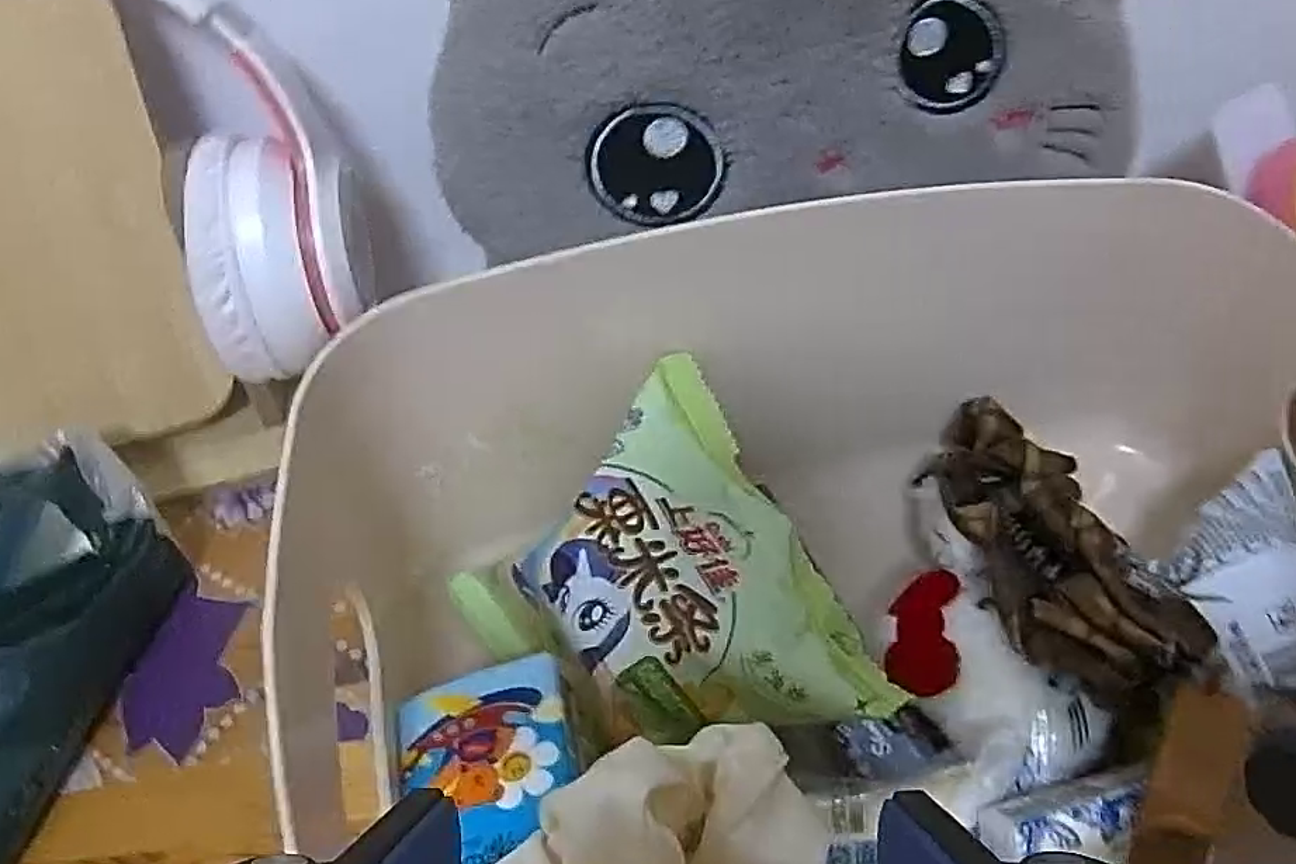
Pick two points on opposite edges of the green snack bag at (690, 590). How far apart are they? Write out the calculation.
Physical size ≈ 6.7 cm
Endpoints: (575, 664), (792, 526)
Size in the image = √((792 - 575)² + (664 - 526)²) = 257 px
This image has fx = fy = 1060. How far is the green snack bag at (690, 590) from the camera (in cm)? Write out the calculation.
Distance from the camera = focal length × physical size / size in the image = 1060 × 6.7 / 257 = 27.6 cm
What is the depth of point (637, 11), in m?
0.28
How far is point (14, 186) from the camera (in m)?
0.28
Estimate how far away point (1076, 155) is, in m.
0.31
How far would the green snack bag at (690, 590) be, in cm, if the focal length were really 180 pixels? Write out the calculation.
Distance from the camera = focal length × physical size / size in the image = 180 × 6.7 / 257 = 4.7 cm
